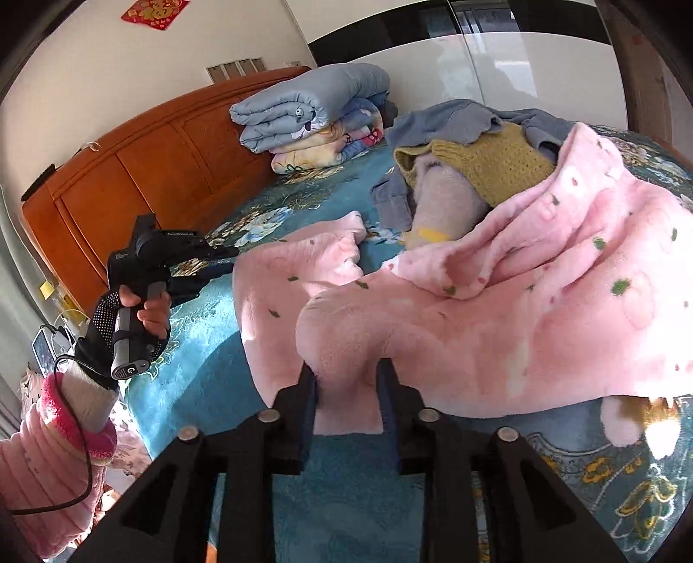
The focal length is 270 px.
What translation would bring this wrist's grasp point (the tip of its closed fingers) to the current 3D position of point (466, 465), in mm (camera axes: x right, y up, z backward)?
(30, -7, 76)

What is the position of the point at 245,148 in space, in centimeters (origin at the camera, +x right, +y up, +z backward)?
(-44.4, 66.5, -98.8)

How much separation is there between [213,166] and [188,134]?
18.7 centimetres

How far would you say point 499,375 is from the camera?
15.0 cm

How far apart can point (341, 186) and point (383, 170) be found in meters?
0.138

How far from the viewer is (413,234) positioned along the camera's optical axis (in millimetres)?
350

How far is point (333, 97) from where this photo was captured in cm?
74.4

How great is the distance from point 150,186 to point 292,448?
1029mm

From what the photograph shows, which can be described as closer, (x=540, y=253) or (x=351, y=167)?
(x=540, y=253)

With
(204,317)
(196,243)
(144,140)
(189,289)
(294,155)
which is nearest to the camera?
(196,243)

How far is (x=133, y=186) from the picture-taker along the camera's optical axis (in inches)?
25.36

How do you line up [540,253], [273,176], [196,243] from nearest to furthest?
1. [540,253]
2. [196,243]
3. [273,176]

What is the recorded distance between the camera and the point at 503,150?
8.61 inches

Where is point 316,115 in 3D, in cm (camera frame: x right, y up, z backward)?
(-10.2, 64.3, -77.3)

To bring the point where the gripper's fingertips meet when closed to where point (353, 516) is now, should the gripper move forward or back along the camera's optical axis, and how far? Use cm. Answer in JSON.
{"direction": "forward", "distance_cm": 2.0}

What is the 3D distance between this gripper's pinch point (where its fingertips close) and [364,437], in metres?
0.107

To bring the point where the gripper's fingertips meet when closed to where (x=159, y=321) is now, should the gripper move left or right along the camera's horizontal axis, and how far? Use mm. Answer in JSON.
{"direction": "left", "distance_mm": 191}

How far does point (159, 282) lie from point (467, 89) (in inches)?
71.36

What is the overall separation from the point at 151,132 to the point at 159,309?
3.102 feet

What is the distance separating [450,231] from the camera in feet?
0.946

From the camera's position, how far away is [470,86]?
110.1 cm

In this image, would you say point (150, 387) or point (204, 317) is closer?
point (150, 387)

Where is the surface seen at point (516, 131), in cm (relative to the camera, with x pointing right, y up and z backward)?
(21.9, 21.3, -23.6)

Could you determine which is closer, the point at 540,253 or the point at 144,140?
the point at 540,253

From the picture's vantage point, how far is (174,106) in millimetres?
698

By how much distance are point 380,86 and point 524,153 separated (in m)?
1.209

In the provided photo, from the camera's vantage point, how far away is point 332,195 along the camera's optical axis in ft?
2.285
